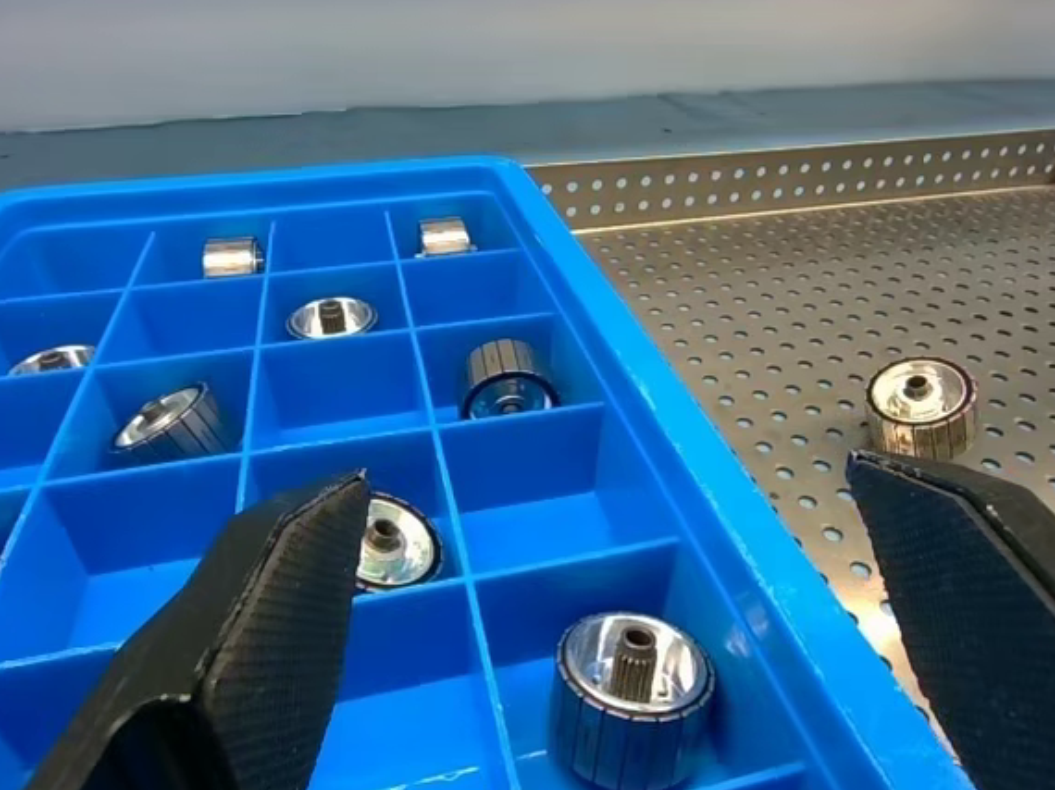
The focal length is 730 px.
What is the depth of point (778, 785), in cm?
13.6
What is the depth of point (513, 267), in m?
0.323
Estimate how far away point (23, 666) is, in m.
0.149
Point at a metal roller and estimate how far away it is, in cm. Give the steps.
Position in the image: (635, 681)
Edges: (552, 695), (708, 711)
Size in pixels = √((708 - 552)² + (711 - 695)²) = 157 px
Actual size ≈ 3.5 cm
Depth = focal length × actual size / size in pixels = 730 × 3.5 / 157 = 16.3 cm
